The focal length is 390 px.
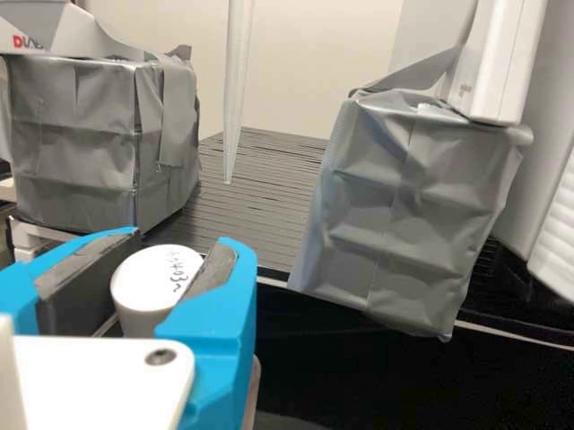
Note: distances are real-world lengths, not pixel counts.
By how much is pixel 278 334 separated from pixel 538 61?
0.225 meters

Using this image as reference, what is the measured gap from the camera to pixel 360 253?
21.1 cm

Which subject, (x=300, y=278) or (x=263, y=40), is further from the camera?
(x=263, y=40)

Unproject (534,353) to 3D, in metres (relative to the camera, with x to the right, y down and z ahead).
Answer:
(0.150, 0.084, 0.240)

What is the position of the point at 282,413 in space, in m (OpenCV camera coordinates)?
(-0.003, 0.140, 0.279)

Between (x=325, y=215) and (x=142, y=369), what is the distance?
154 mm

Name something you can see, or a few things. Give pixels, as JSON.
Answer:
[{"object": "white cap", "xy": [160, 287]}]

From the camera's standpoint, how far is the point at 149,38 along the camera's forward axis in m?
0.689

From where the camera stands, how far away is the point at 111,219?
26.1cm

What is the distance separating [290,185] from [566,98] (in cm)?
26.9

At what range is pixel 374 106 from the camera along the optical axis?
18.4 cm

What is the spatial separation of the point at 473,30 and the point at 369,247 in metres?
0.121

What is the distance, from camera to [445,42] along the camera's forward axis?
0.943ft

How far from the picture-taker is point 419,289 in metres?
0.211

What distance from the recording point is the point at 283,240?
30.0 centimetres

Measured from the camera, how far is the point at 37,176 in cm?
26.3

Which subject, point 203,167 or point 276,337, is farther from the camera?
point 203,167
